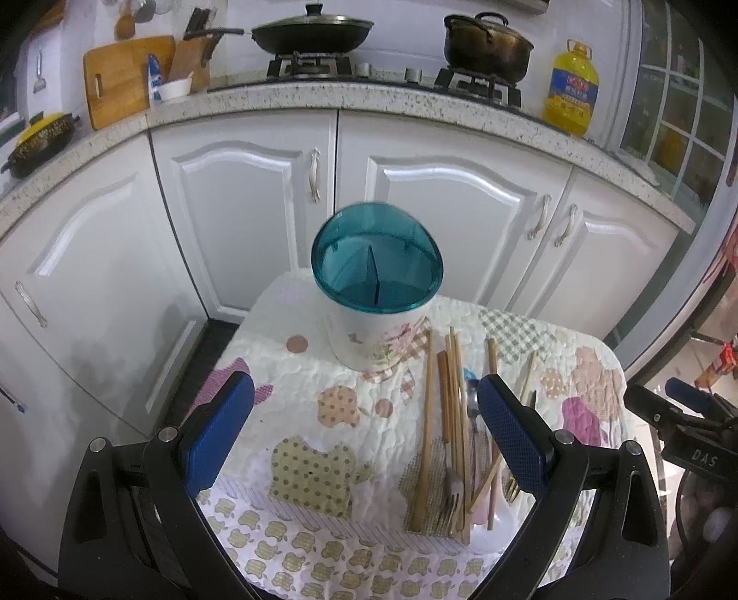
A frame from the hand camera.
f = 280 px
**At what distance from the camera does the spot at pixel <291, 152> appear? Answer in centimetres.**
The spot at pixel <291, 152> sits about 45.7 cm away.

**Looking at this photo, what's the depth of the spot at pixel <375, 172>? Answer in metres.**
Maybe 0.475 m.

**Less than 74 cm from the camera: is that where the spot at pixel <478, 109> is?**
Yep

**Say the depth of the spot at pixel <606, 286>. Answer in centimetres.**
Maybe 55.4 cm.

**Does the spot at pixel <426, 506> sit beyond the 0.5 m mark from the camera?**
Nope

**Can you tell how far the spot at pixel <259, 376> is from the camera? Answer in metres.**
Estimated at 0.290 m.

